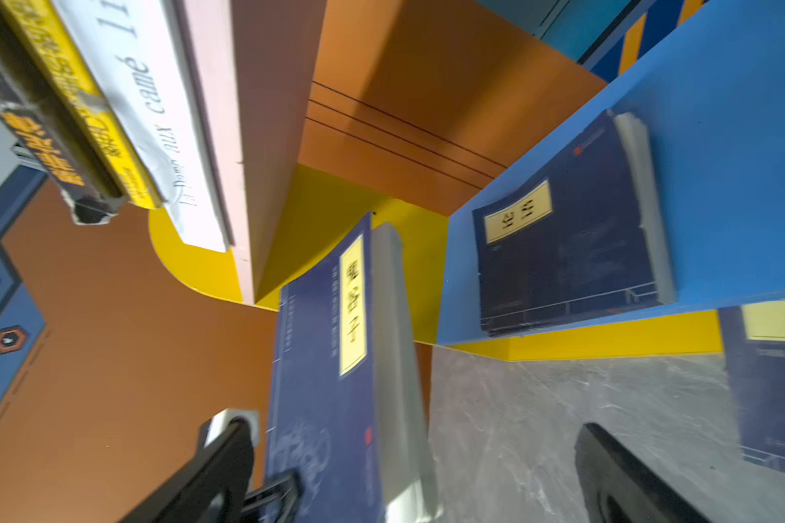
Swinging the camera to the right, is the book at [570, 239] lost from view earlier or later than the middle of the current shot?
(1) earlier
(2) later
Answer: (2)
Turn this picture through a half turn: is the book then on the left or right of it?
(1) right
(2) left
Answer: (2)
